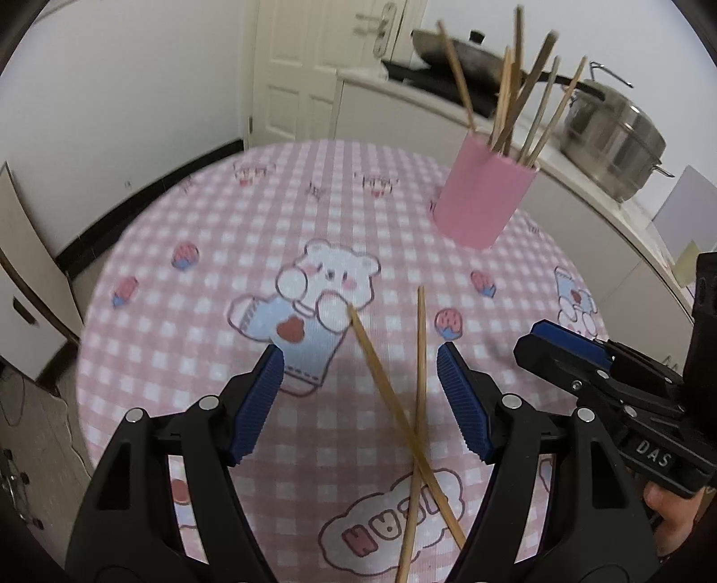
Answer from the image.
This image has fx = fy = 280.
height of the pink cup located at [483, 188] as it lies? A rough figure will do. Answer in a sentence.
As it sits, the pink cup located at [483, 188] is 4 inches tall.

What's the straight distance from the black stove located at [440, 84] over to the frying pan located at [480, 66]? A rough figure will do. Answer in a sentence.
The distance separating the black stove located at [440, 84] and the frying pan located at [480, 66] is roughly 5 inches.

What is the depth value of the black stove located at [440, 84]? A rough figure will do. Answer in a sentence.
From the viewpoint of this photo, the black stove located at [440, 84] is 18 inches away.

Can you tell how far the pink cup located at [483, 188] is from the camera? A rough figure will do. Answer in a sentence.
The camera is separated from the pink cup located at [483, 188] by 9 inches.

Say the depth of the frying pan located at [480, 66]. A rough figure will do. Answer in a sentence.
The z-distance from the camera to the frying pan located at [480, 66] is 17 inches.

